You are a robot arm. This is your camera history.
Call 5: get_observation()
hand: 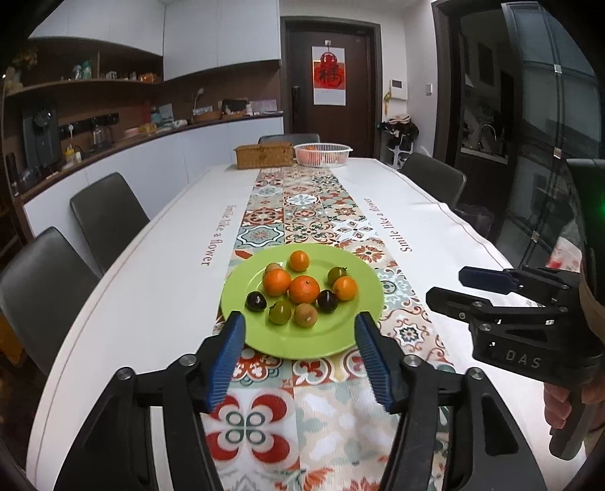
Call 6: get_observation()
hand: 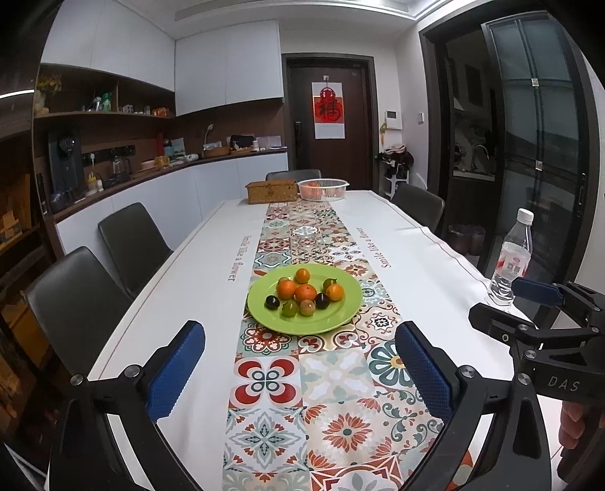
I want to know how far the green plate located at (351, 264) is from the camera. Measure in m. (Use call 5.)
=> 0.354 m.
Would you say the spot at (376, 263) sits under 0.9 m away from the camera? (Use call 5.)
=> Yep.
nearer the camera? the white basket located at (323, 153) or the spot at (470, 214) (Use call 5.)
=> The white basket located at (323, 153).
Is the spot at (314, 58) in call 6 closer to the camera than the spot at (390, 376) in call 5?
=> Nope.
